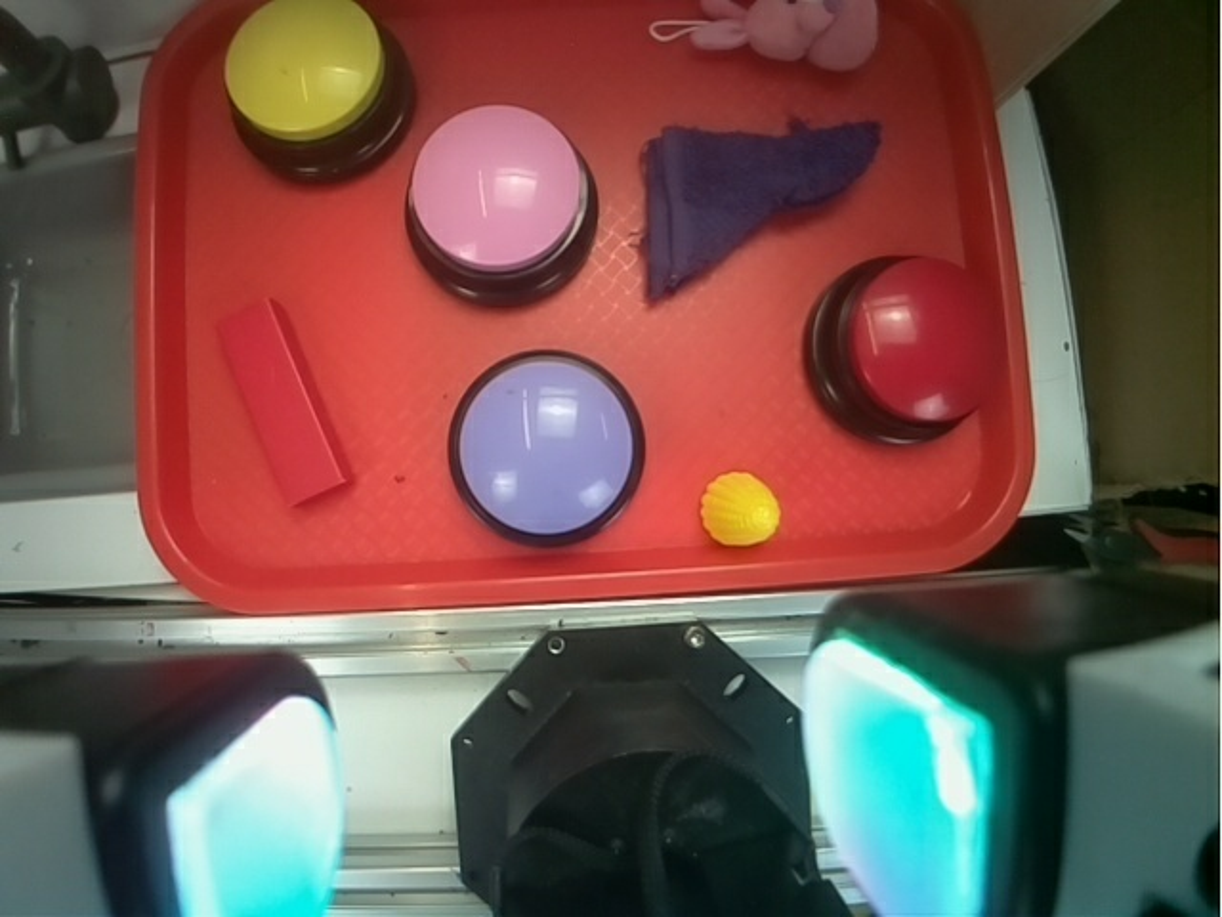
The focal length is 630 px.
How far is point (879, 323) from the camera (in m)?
0.265
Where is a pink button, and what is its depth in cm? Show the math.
Position in the image: (499, 191)
Edges: (409, 190), (585, 190)
Size in the image = 585 - 409 = 176 px
Real size ≈ 7.6 cm
Depth = focal length · real size / size in the image = 630 · 7.6 / 176 = 27.2 cm
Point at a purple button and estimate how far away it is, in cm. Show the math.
Position in the image: (548, 446)
Edges: (479, 379), (614, 514)
Size in the image = √((614 - 479)² + (514 - 379)²) = 191 px
Real size ≈ 8.2 cm
Depth = focal length · real size / size in the image = 630 · 8.2 / 191 = 27.0 cm
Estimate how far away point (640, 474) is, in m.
0.287
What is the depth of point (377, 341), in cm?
29.5
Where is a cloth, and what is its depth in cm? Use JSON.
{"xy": [736, 191], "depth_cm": 28.1}
